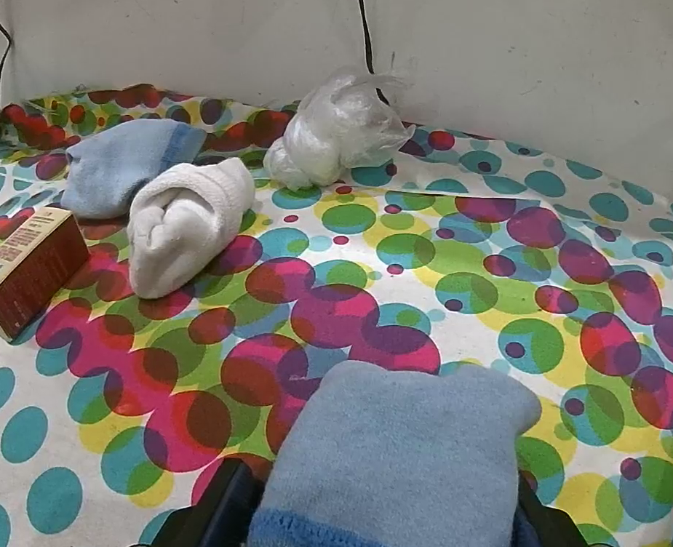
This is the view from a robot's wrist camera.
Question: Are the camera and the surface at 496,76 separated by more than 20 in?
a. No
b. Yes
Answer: a

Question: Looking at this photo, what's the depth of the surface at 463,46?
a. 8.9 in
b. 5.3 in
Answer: a

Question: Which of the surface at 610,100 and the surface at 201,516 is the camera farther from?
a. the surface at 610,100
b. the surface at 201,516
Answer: a

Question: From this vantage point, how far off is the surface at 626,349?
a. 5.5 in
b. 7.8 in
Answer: a

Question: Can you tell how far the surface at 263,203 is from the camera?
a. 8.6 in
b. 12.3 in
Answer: a

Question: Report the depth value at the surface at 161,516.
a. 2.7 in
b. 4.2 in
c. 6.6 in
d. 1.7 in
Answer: b

